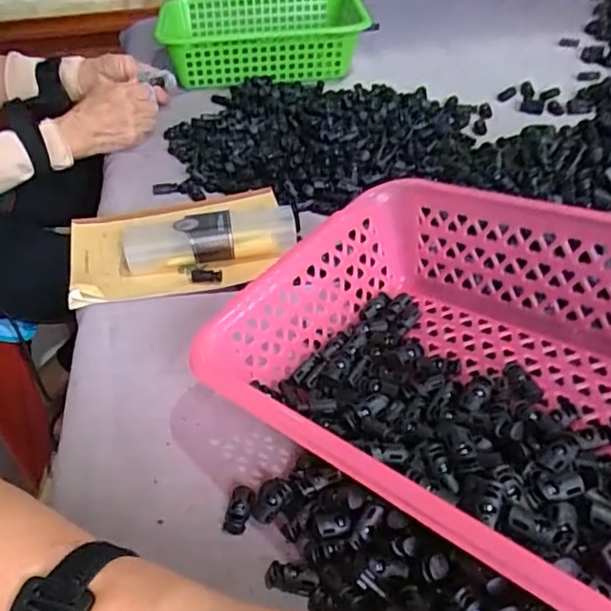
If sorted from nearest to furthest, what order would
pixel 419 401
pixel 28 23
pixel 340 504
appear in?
pixel 340 504, pixel 419 401, pixel 28 23

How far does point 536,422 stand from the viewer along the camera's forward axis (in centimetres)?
33.4

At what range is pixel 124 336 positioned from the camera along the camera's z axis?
1.540 feet

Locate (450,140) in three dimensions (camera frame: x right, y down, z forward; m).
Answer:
(0.166, -0.190, 0.746)

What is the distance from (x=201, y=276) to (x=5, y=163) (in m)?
0.323

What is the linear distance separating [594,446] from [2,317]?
71.1cm

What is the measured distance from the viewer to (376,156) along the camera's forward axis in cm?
67.4

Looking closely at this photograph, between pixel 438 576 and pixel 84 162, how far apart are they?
0.679 m

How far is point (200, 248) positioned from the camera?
54.2 cm

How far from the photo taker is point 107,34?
164.4 cm

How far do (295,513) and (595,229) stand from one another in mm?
236

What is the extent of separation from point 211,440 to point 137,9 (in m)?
1.473

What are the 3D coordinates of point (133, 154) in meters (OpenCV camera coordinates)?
(-0.219, -0.188, 0.759)

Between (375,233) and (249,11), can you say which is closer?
(375,233)

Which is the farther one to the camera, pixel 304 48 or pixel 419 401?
pixel 304 48

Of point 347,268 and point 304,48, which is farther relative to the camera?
point 304,48

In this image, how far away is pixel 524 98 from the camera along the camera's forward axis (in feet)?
2.774

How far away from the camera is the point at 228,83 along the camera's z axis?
2.974 feet

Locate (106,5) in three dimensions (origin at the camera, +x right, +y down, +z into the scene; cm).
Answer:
(-51.2, -75.6, 155.3)

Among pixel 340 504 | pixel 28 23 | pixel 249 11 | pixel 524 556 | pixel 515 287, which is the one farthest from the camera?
pixel 28 23

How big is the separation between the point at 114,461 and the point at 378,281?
0.765 ft

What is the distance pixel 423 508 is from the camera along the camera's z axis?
251mm

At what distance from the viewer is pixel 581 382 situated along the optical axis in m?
0.373
